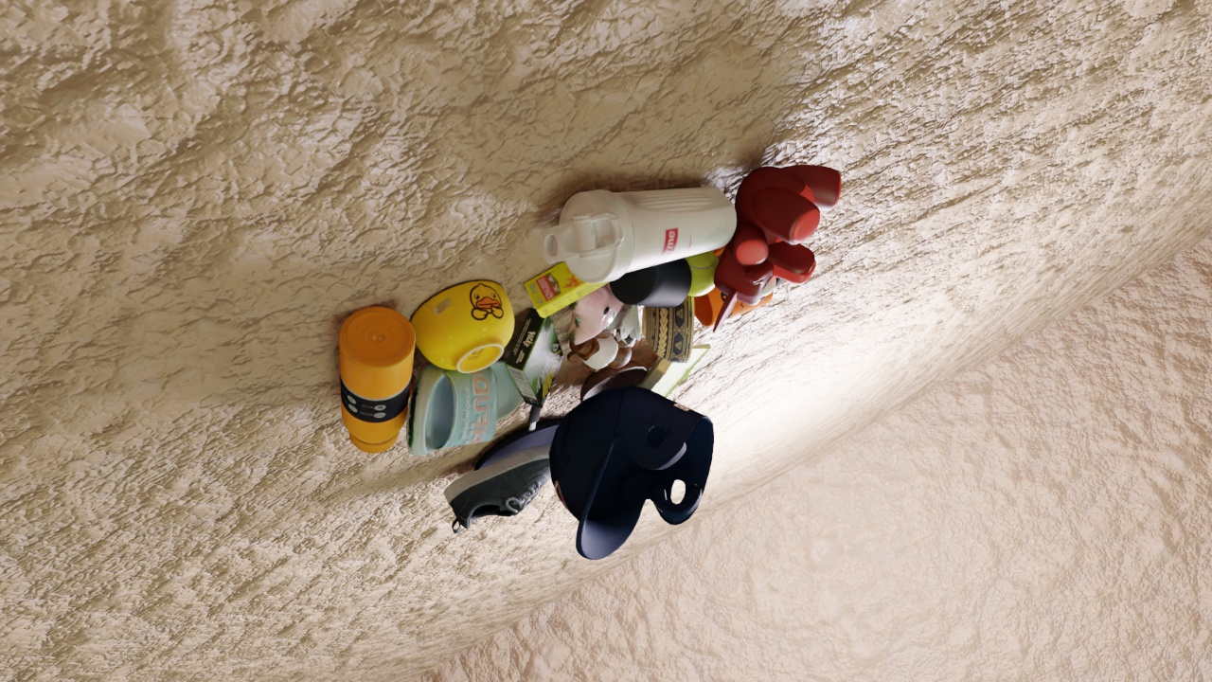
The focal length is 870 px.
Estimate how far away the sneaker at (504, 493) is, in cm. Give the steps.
Edge pixels: (447, 500), (549, 463)
True span across the line of sight ≈ 18.1 cm
Span in pixels = √((549 - 447)² + (500 - 463)²) = 109 px
Depth = focal length · true span / span in pixels = 870 · 18.1 / 109 = 144.5 cm
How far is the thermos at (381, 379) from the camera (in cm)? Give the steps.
Edge pixels: (376, 305), (376, 453)
True span across the line of sight ≈ 16.6 cm
Span in pixels = 453 - 305 = 148 px
Depth = focal length · true span / span in pixels = 870 · 16.6 / 148 = 97.6 cm
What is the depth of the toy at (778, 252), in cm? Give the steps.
Edge pixels: (759, 167), (716, 330)
True span across the line of sight ≈ 20.2 cm
Span in pixels = √((759 - 716)² + (330 - 167)²) = 169 px
Depth = focal length · true span / span in pixels = 870 · 20.2 / 169 = 104.0 cm
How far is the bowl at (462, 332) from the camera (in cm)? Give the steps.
Edge pixels: (410, 323), (514, 323)
True span across the line of sight ≈ 11.7 cm
Span in pixels = 514 - 410 = 104 px
Depth = focal length · true span / span in pixels = 870 · 11.7 / 104 = 97.9 cm
